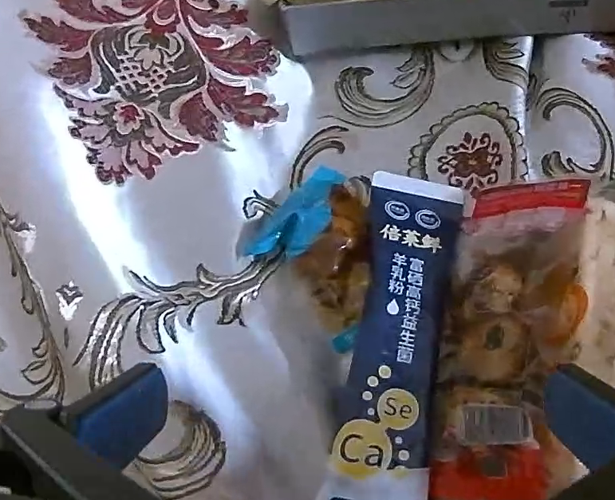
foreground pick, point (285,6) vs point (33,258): point (33,258)
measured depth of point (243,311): 0.265m
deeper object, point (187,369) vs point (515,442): point (187,369)
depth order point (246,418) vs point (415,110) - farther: point (415,110)
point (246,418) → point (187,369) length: 0.030m
